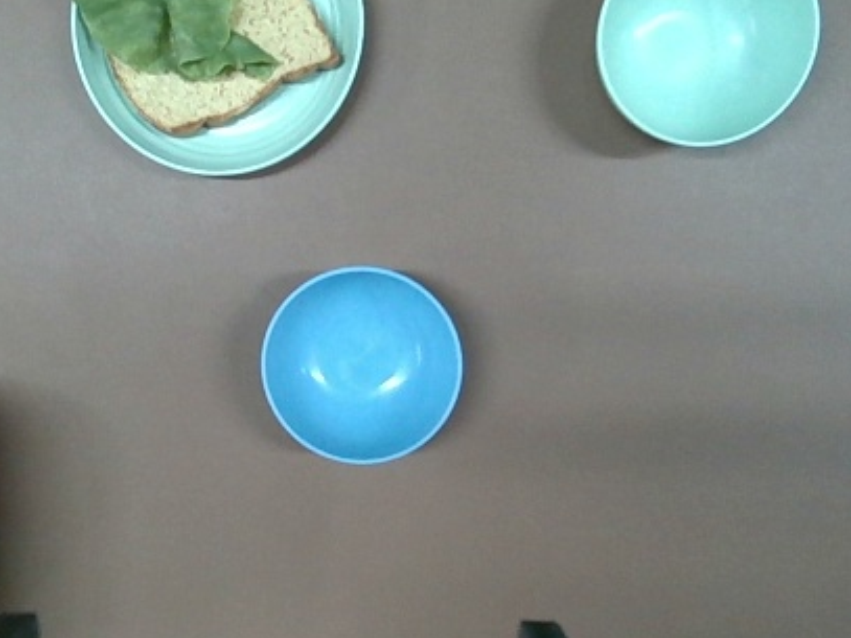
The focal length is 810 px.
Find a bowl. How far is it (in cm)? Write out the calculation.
Pixel: (711, 13)
Edge pixels: (599, 32), (818, 32)
Span in pixels = 818 - 599 = 219 px
True span ≈ 13.1 cm
Distance from the camera = focal length · true span / span in pixels = 810 · 13.1 / 219 = 48.5 cm
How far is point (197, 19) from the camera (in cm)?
52.7
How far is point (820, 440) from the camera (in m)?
0.59
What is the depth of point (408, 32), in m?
0.56
